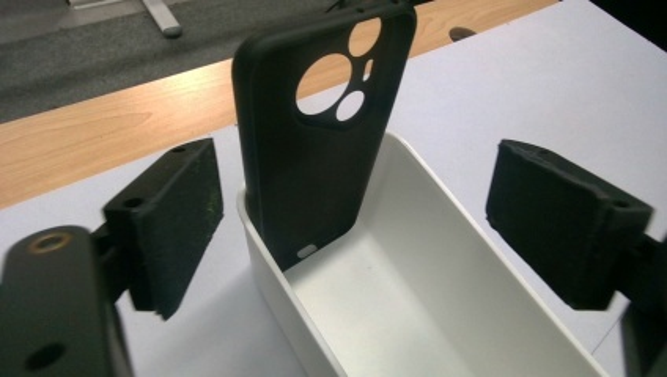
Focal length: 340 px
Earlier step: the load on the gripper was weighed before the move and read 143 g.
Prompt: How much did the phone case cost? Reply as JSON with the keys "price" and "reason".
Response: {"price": null, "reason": "The photo doesn't show what it cost, so I can't tell."}

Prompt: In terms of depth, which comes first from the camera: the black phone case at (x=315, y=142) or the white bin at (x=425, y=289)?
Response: the black phone case

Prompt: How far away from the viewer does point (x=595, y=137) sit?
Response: 36.7 centimeters

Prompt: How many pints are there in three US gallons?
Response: 24 pints

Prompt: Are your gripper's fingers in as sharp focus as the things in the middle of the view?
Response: No, the gripper parts nearest the camera look blurrier than the things in the middle.

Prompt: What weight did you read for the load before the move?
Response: The load was read as 143 g before the move.

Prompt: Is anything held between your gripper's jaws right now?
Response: No, the jaws are open and aren't holding anything.

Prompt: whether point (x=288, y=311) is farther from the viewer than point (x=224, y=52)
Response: no

